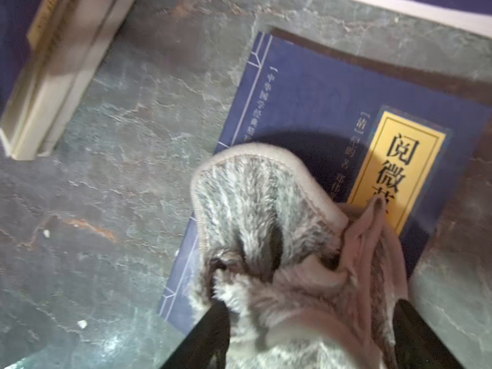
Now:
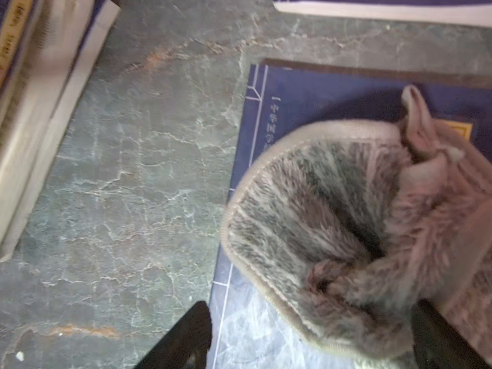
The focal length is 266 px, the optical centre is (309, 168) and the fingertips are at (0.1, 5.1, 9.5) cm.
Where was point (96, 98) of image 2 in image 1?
[129, 34]
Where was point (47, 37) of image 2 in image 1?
out of view
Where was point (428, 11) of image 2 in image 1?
[436, 11]
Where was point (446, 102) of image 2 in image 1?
[430, 109]
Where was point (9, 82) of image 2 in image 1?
[61, 6]
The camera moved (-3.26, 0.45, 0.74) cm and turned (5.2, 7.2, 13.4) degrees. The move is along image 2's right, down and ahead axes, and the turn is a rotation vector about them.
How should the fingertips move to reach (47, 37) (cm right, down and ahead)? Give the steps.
Same point in image 1: out of view, so can't triangulate
Estimated depth ≈ 16.2 cm
Right of the camera ≈ -16.1 cm
Down from the camera ≈ -7.4 cm
From the fingertips = (right, down, depth) − fingertips = (-16.1, -7.4, 16.2) − (0.1, 5.1, 9.5) = (-16.2, -12.5, 6.7) cm
If I closed now, would that point be between the fingertips? no
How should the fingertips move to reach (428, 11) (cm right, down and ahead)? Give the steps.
Same point in image 1: (436, 11)
Lens distortion: small
With the camera's turn undone = (436, 11) rotated by (-5.2, -7.2, -13.4) degrees = (359, 28)
Disparity in x = 359 − 428 = -69 px
Pixels from centre = 359 − 309 = 50 px
Depth = (focal length × move right − pixels from centre × move ahead) / disparity = (266 × (-3.26) − 50 × 0.74) / (-69) = (-867.16 − 37) / (-69) = -904.16 / (-69) = 13.1 cm
Right of the camera ≈ 5.9 cm
Down from the camera ≈ -7.2 cm
From the fingertips = (right, down, depth) − fingertips = (5.9, -7.2, 13.1) − (0.1, 5.1, 9.5) = (5.8, -12.3, 3.6) cm
If I closed now, would that point be between the fingertips? no
